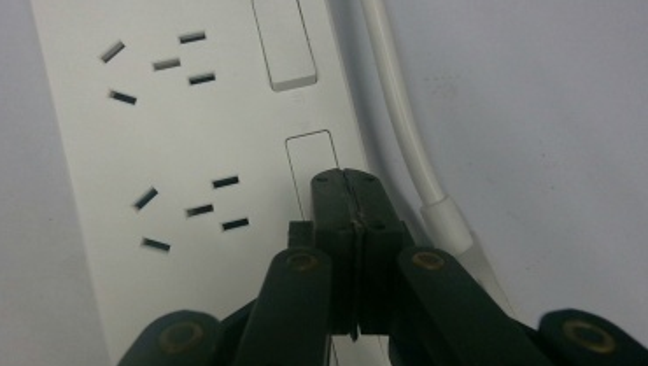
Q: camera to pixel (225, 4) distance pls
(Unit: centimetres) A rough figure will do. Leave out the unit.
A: 11
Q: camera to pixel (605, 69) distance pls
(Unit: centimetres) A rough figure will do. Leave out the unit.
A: 15
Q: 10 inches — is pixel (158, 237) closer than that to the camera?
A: Yep.
